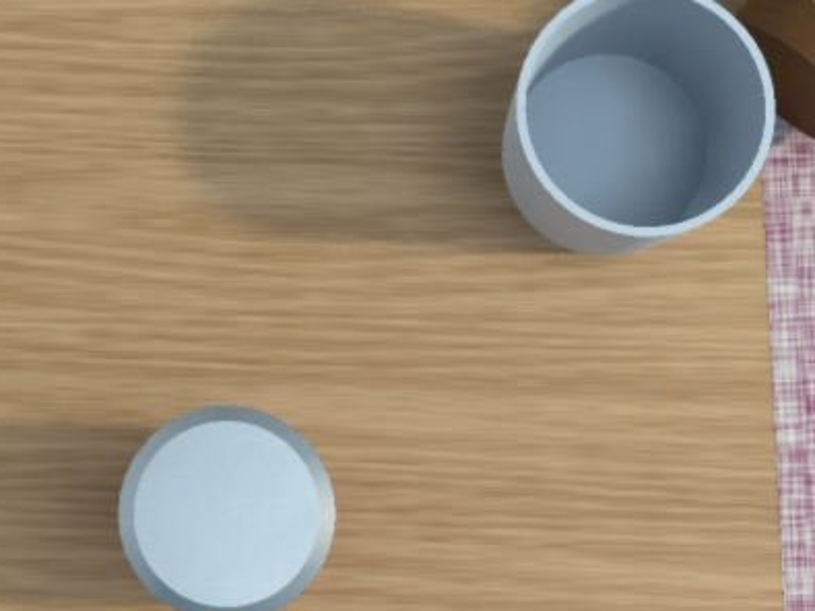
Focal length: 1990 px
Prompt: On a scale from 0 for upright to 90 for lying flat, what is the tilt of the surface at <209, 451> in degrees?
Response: 90

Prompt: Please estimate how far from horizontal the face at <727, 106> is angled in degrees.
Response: 87

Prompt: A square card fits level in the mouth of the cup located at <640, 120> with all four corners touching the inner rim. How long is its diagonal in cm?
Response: 6.7

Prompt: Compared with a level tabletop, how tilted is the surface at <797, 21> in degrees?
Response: 27

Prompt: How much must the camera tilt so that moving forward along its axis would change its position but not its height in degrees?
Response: 82

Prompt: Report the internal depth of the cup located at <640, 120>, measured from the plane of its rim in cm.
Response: 6.2

